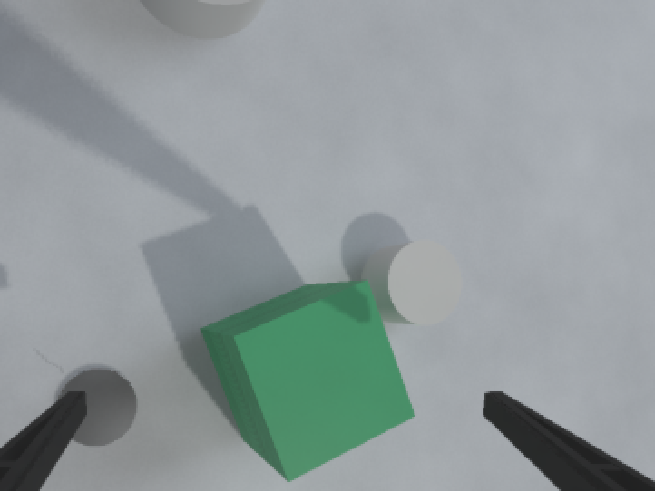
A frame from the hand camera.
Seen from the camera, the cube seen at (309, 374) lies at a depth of 12.5 centimeters.
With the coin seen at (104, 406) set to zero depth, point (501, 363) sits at 6.8 centimeters.
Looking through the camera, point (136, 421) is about 14.0 centimeters away.
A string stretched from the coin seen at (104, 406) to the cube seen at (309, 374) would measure 6.3 centimeters.
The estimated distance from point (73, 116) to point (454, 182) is 13.5 centimeters.
